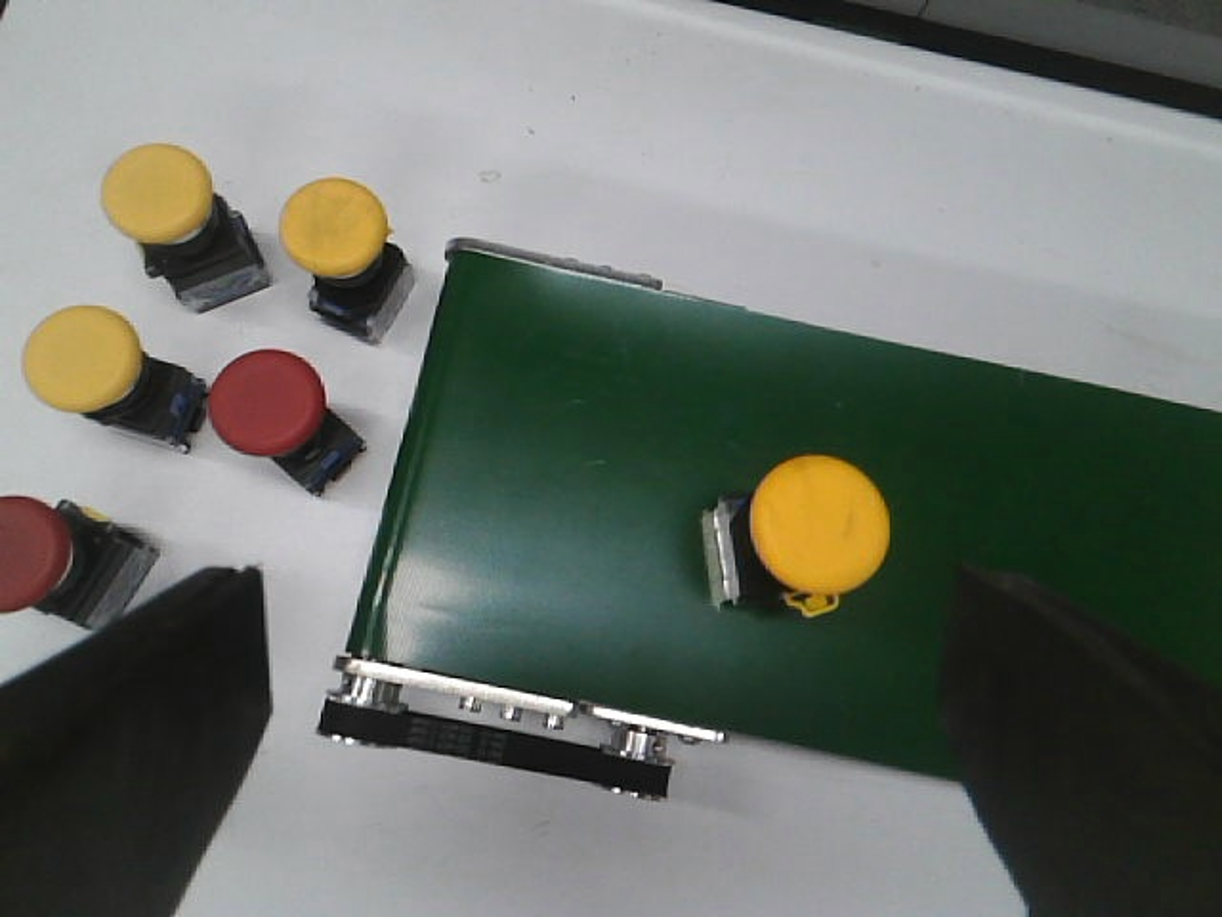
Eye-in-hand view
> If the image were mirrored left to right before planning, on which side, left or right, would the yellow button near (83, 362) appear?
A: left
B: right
B
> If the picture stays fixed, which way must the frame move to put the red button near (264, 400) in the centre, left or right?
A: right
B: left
B
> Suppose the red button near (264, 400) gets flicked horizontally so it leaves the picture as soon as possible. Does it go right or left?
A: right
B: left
B
